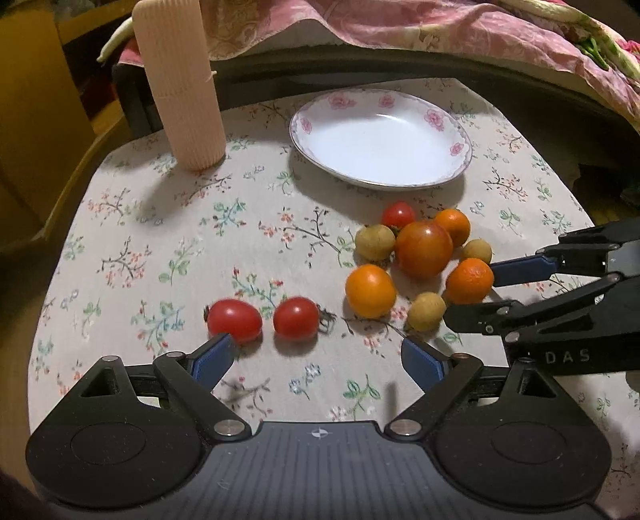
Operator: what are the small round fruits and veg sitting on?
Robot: They're sitting on a table covered with a floral cloth.
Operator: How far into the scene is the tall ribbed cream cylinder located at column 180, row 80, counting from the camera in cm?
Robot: Approx. 19.5 centimeters
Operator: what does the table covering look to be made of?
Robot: It looks like printed fabric.
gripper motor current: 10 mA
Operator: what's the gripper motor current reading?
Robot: 10 mA
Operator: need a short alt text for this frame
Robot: Robot grippers reaching toward small round produce and a white oval dish on a floral-covered table.
